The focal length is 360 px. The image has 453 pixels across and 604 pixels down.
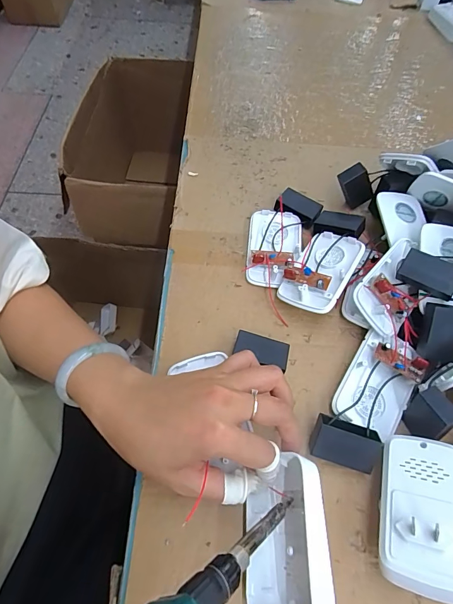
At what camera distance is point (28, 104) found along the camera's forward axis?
1.609m

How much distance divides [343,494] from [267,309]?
0.167 m

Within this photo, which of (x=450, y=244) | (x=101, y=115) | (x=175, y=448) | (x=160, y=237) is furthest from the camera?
(x=101, y=115)

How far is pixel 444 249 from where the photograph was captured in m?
0.344

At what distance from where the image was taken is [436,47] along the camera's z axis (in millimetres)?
637

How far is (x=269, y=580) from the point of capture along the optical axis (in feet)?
0.886

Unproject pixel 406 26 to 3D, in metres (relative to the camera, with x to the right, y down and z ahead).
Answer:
(0.350, -0.535, 0.662)

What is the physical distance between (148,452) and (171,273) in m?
0.181

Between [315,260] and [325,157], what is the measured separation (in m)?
0.188

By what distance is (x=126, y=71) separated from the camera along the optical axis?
1189mm

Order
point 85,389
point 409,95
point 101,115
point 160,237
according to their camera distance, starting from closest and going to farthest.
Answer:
point 85,389 < point 409,95 < point 160,237 < point 101,115

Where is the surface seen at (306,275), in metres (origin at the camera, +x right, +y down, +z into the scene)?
(0.077, -0.027, 0.345)

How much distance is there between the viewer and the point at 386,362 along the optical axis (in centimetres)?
32.8

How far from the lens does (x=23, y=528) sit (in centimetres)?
33.9

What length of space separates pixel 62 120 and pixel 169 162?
57.6 centimetres

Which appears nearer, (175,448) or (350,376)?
(175,448)

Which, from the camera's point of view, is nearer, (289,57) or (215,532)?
(215,532)

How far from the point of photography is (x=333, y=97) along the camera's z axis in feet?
1.751

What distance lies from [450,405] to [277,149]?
1.169ft

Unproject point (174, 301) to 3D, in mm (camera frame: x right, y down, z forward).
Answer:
(-51, -2, 362)

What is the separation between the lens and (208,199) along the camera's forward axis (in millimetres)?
426

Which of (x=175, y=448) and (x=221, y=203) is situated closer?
(x=175, y=448)

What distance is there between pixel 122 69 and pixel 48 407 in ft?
4.074
